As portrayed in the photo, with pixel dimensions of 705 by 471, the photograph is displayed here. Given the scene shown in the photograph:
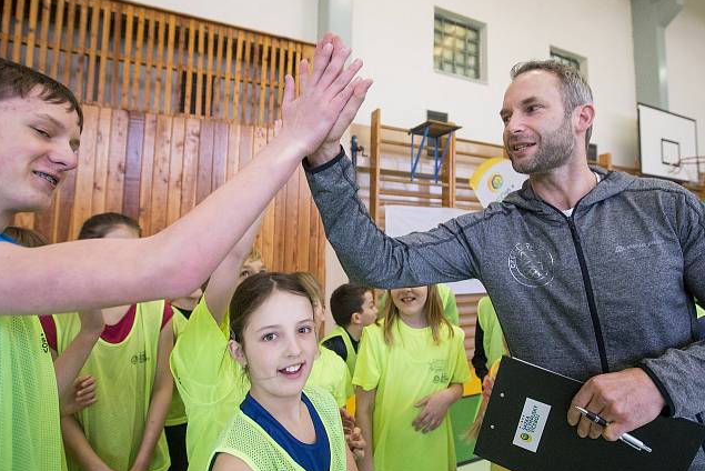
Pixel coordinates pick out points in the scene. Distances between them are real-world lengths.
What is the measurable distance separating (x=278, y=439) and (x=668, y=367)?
99cm

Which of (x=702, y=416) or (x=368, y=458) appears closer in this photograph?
(x=702, y=416)

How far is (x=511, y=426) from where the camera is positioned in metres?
1.16

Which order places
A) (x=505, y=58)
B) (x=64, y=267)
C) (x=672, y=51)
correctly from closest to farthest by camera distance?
1. (x=64, y=267)
2. (x=505, y=58)
3. (x=672, y=51)

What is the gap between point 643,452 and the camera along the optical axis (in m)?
1.01

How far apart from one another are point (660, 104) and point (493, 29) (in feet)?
11.3

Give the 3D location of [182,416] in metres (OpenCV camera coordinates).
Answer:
(-0.80, 0.85, 2.19)

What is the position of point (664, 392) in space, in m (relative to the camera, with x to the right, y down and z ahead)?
(0.71, 0.36, 0.96)

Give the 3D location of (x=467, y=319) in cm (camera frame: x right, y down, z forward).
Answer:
(154, 110, 576)

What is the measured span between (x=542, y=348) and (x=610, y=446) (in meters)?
0.28

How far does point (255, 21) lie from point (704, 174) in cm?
834

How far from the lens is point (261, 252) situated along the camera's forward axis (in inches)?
174

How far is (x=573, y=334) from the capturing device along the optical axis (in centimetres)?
117

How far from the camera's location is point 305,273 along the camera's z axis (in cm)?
260

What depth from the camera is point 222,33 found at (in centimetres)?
446

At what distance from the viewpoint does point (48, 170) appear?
92cm

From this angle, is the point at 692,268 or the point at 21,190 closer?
the point at 21,190

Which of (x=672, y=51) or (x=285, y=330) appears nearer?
(x=285, y=330)

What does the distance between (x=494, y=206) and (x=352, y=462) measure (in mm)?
940

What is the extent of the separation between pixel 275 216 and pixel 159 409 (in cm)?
275

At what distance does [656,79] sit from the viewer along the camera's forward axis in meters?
7.11

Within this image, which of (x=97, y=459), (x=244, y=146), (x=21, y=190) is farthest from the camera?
(x=244, y=146)

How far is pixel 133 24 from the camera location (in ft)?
13.8
